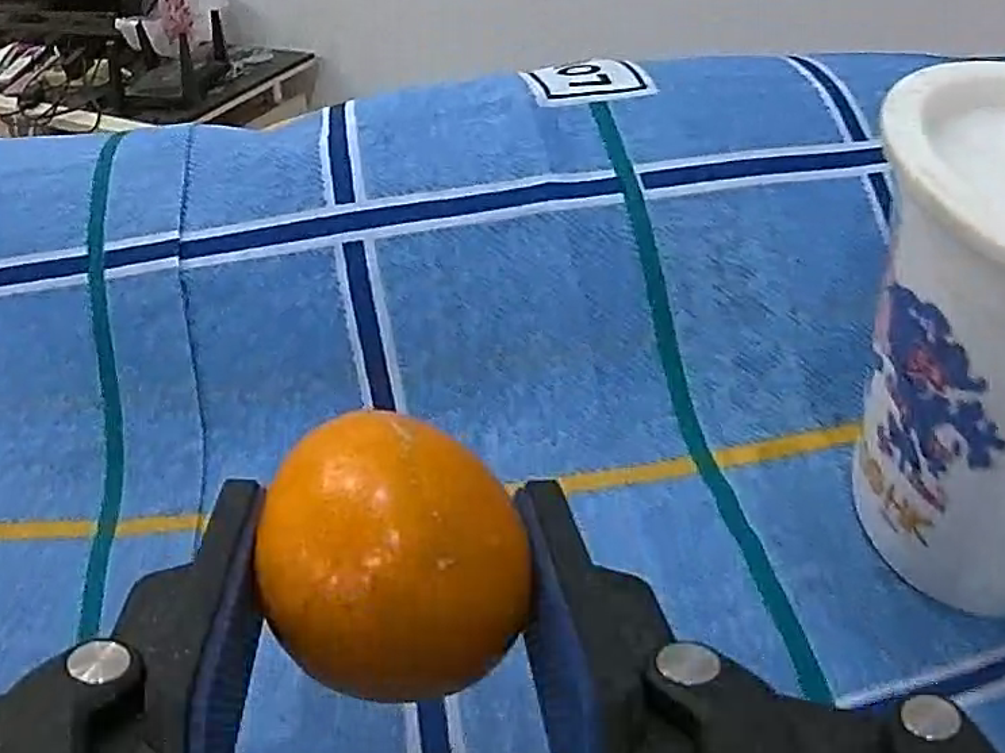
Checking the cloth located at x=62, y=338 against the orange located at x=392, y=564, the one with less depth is the orange.
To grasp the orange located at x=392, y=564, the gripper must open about 1.3 in.
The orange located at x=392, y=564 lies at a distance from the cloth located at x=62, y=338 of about 6.7 in.
